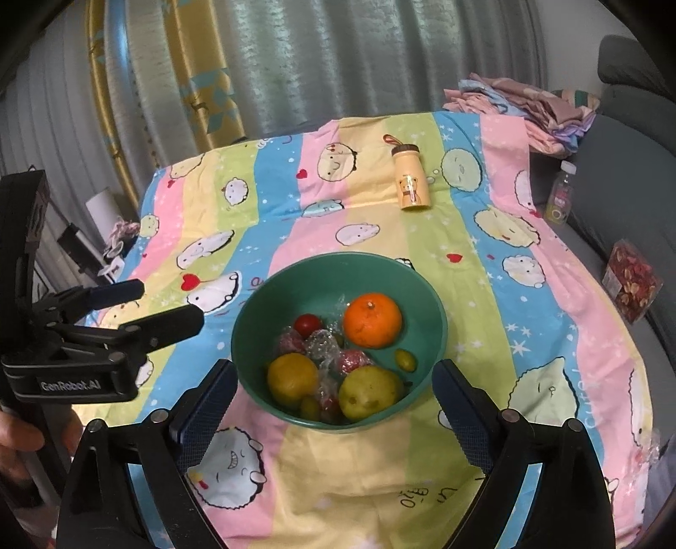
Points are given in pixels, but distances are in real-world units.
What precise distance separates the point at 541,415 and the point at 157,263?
0.83 meters

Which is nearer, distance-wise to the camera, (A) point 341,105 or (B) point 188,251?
(B) point 188,251

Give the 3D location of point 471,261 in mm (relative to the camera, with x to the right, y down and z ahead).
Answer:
(221, -45, 383)

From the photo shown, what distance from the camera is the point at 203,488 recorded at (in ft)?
0.61

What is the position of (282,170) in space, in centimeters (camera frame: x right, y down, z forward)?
(-13.1, -29.4, 58.9)

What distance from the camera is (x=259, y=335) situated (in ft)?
0.93

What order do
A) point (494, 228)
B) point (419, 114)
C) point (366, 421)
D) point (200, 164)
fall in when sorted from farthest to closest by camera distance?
point (200, 164), point (419, 114), point (494, 228), point (366, 421)

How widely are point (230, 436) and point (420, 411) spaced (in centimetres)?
20.3

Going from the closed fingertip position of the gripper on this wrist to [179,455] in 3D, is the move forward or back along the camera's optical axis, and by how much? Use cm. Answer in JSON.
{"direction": "back", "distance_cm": 7.1}

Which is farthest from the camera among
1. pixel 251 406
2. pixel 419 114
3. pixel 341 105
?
pixel 341 105

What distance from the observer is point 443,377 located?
0.337 feet

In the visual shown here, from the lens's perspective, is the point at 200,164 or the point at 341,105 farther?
the point at 341,105

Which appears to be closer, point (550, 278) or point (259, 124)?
point (550, 278)

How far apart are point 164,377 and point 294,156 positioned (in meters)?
0.56

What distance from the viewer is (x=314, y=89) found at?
791mm

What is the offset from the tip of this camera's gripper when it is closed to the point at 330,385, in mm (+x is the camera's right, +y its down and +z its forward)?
(-6, 57, 112)

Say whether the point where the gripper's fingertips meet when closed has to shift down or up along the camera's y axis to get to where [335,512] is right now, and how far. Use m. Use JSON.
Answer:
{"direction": "down", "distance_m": 0.140}

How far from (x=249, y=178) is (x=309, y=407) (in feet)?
1.95

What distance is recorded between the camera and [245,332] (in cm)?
26.1

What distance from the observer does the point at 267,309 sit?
0.978ft

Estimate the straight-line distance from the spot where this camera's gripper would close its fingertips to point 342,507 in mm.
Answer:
140

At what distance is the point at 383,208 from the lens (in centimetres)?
55.4

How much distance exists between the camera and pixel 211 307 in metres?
0.41

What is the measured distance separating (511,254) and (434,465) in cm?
37.7

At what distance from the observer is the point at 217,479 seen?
194 millimetres

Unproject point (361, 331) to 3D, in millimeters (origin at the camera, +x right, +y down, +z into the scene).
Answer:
(28, 45, 273)

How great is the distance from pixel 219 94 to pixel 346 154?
2.432 ft
